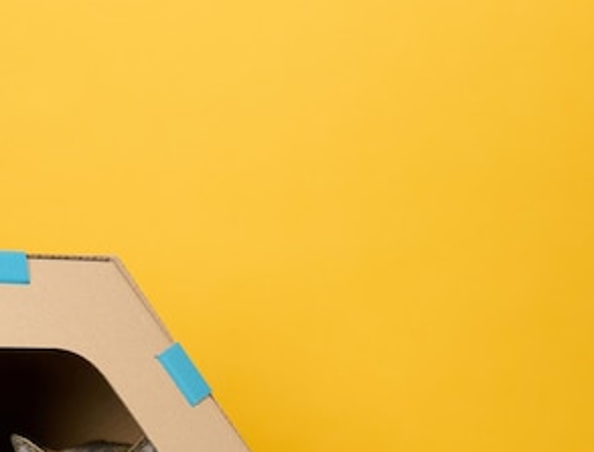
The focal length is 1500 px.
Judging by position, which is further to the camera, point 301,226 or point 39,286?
point 301,226

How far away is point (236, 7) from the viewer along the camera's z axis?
178cm

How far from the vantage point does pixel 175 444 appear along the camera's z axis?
1.33m

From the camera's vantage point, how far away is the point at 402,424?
176 centimetres

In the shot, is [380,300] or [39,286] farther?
[380,300]

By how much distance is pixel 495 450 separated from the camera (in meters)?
1.76

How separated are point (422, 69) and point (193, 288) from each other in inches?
14.7

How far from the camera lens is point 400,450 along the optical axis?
1.76m

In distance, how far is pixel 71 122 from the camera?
1736mm

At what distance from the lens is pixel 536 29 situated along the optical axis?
1812 mm

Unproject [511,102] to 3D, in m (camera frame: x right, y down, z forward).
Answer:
(0.25, -0.15, 1.80)

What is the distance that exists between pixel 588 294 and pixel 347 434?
33 cm

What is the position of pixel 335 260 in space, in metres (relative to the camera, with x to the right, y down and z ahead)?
(0.04, 0.04, 1.76)

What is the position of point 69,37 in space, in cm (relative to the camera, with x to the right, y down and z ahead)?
(-26, -22, 174)

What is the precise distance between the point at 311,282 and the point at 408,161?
184 millimetres

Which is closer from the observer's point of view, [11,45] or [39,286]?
[39,286]

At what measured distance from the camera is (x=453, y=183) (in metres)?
1.78

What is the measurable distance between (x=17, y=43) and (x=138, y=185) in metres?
0.22

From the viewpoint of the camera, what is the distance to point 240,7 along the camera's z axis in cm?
178

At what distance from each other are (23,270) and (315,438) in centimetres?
55

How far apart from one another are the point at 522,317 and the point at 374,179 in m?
0.24
